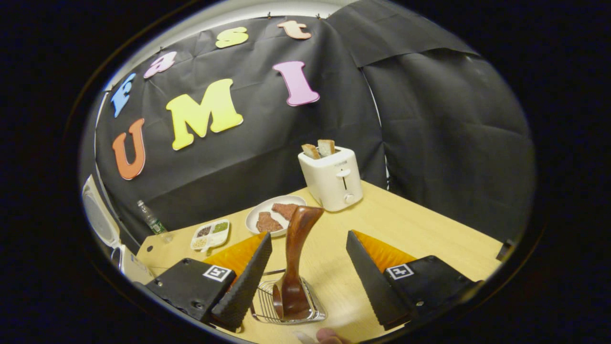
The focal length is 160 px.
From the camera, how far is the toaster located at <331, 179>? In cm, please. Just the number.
35.5

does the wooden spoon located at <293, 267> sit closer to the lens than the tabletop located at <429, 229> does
Yes.

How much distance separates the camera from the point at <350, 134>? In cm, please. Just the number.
73.7

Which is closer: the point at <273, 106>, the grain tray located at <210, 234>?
grain tray located at <210, 234>

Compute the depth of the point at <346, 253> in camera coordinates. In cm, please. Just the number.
25.5

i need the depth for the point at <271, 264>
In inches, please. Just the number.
10.4

